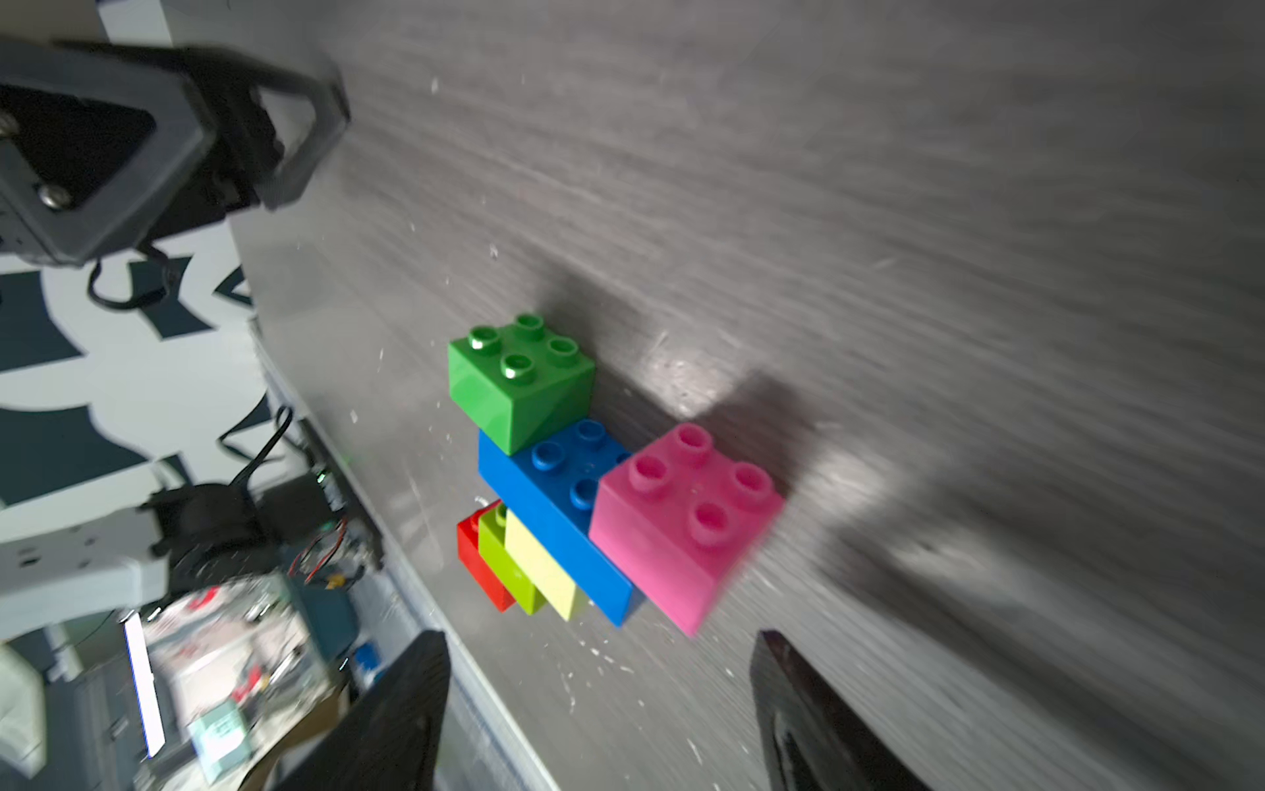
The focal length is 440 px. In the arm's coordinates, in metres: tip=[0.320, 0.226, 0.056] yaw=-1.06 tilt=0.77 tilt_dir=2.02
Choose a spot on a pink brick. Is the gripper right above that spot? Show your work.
Pink brick: at (687, 506)
Spot straight below the gripper: (727, 543)
Offset right in the picture ~ 0.002 m
Offset up in the picture ~ 0.025 m
Picture right, in the arm's axes = (cos(yaw), sin(yaw)) = (cos(-1.06), sin(-1.06)) = (0.489, -0.872)
Picture up, in the arm's axes = (-sin(yaw), cos(yaw)) = (0.872, 0.489)
Move = offset right * picture right + offset up * picture up = 0.002 * (0.489, -0.872) + 0.025 * (0.872, 0.489) = (0.023, 0.010) m
Goal = tip + move = (0.320, 0.226) + (0.023, 0.010) = (0.343, 0.236) m
Distance to move = sqrt(0.023**2 + 0.010**2) = 0.025 m
Lined up (within 0.02 m)? 0.025 >= 0.02, so no
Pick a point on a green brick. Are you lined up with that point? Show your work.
Green brick: at (520, 372)
Spot straight below the gripper: (727, 543)
Offset right in the picture ~ -0.052 m
Offset up in the picture ~ 0.042 m
Picture right, in the arm's axes = (cos(yaw), sin(yaw)) = (cos(-1.06), sin(-1.06)) = (0.489, -0.872)
Picture up, in the arm's axes = (-sin(yaw), cos(yaw)) = (0.872, 0.489)
Move = offset right * picture right + offset up * picture up = -0.052 * (0.489, -0.872) + 0.042 * (0.872, 0.489) = (0.011, 0.066) m
Goal = tip + move = (0.320, 0.226) + (0.011, 0.066) = (0.331, 0.292) m
Distance to move = sqrt(0.011**2 + 0.066**2) = 0.067 m
Lined up (within 0.02 m)? 0.067 >= 0.02, so no
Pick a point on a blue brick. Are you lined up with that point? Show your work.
Blue brick: at (542, 479)
Spot straight below the gripper: (727, 543)
Offset right in the picture ~ -0.041 m
Offset up in the picture ~ 0.016 m
Picture right, in the arm's axes = (cos(yaw), sin(yaw)) = (cos(-1.06), sin(-1.06)) = (0.489, -0.872)
Picture up, in the arm's axes = (-sin(yaw), cos(yaw)) = (0.872, 0.489)
Move = offset right * picture right + offset up * picture up = -0.041 * (0.489, -0.872) + 0.016 * (0.872, 0.489) = (-0.006, 0.044) m
Goal = tip + move = (0.320, 0.226) + (-0.006, 0.044) = (0.314, 0.270) m
Distance to move = sqrt((-0.006)**2 + 0.044**2) = 0.044 m
Lined up (within 0.02 m)? 0.044 >= 0.02, so no
